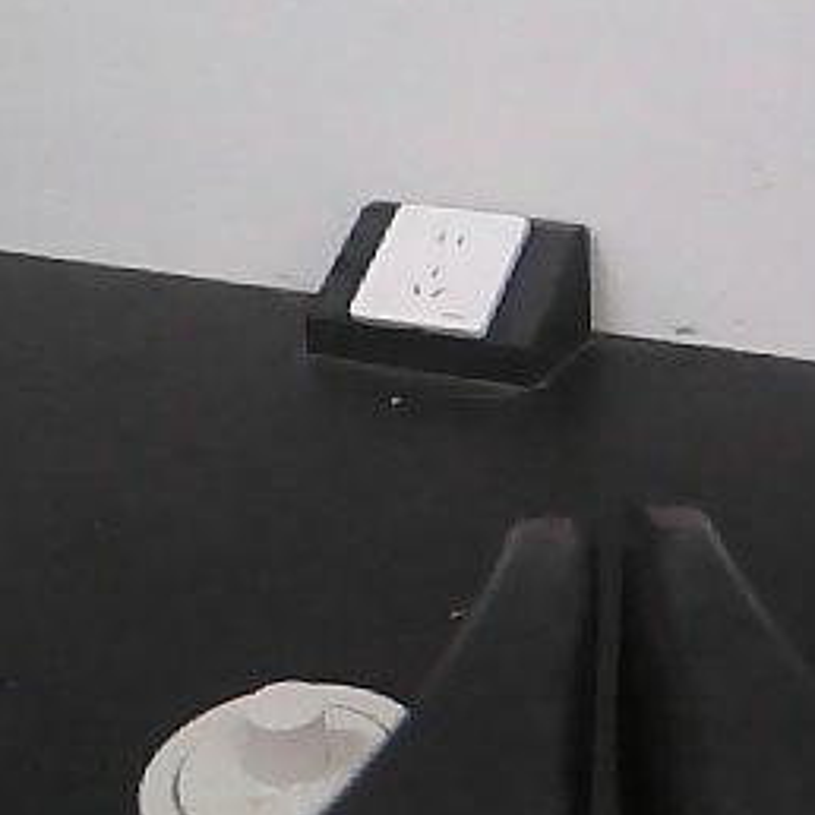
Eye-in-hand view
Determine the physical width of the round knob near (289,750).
2.2 centimetres
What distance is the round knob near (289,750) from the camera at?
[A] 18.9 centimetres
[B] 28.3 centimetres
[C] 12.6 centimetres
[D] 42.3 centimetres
[D]
